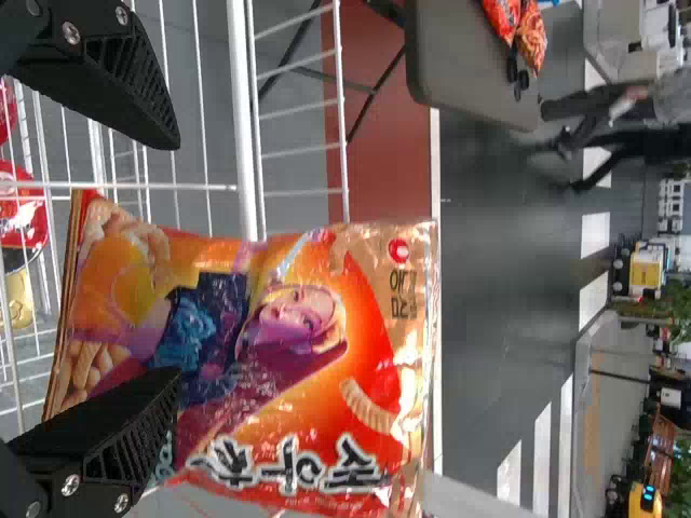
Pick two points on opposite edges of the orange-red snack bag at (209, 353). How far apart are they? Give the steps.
Real size: about 19.0 cm
Edge pixels: (58, 340), (429, 373)
Apparent size = sqrt((429 - 58)^2 + (373 - 340)^2) = 372 px
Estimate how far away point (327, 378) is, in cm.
20.0
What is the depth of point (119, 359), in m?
0.20
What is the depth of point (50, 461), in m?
0.10
